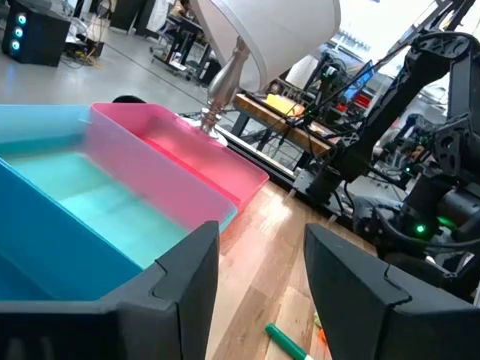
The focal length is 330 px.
The green marker located at (281, 339) sits 257 mm from the gripper's fingertips.
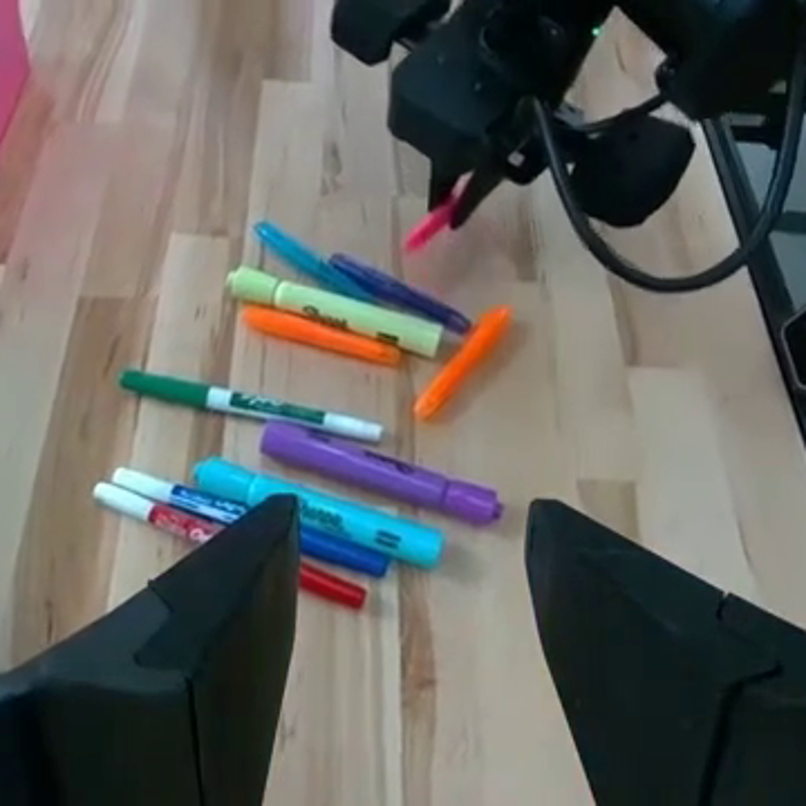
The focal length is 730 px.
The green marker located at (413, 334) sits 289 mm from the gripper's fingertips.
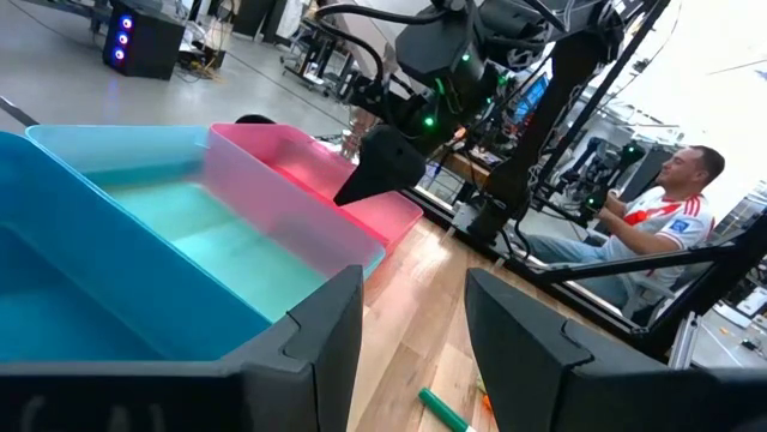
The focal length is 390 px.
The green marker located at (446, 414) sits 257 mm from the gripper's fingertips.
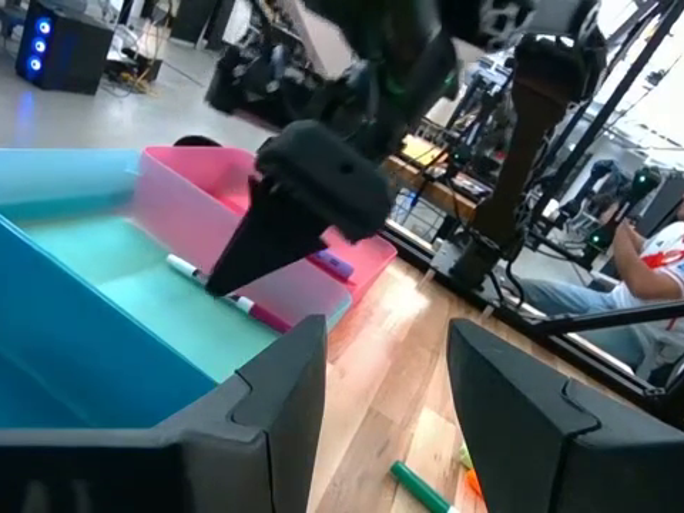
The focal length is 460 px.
The green marker located at (412, 485) sits 258 mm from the gripper's fingertips.
